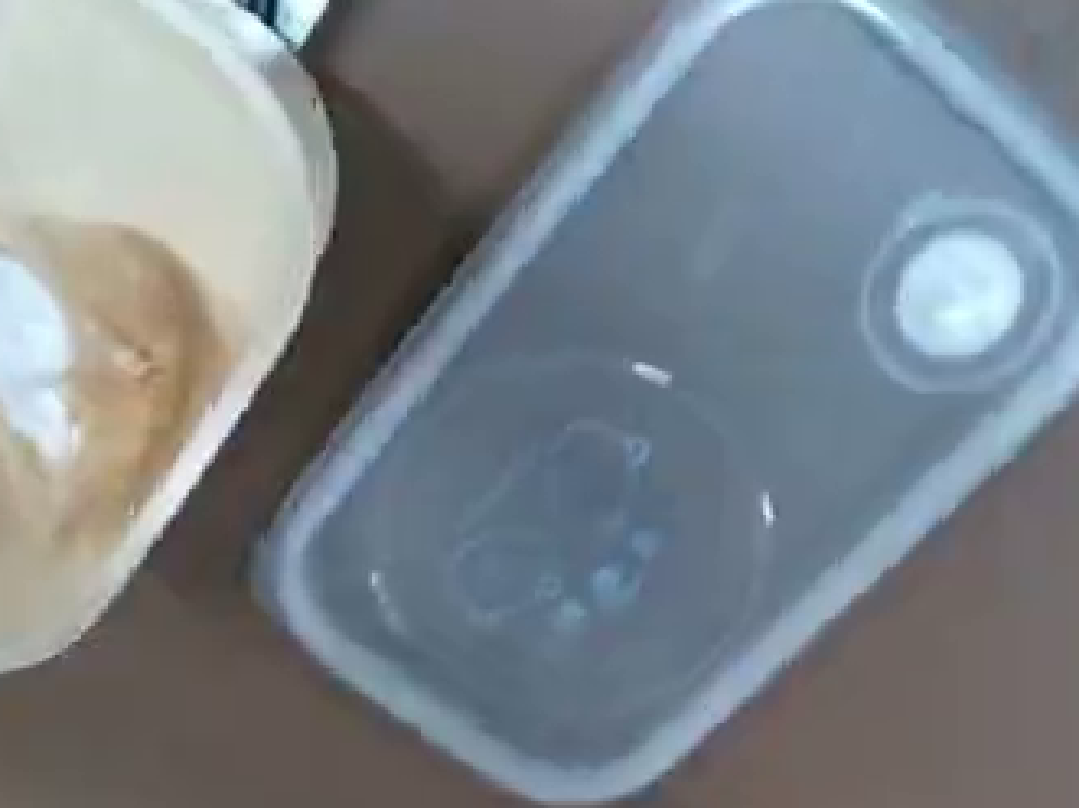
Prompt: Can you tell whether the translucent plate is broader than 4.8 cm? Reply YES or NO.
Response: YES

Prompt: Quick question, how long is the translucent plate in cm? Answer in a sentence.
Response: The estimate for the length of the translucent plate is 19.5 cm.

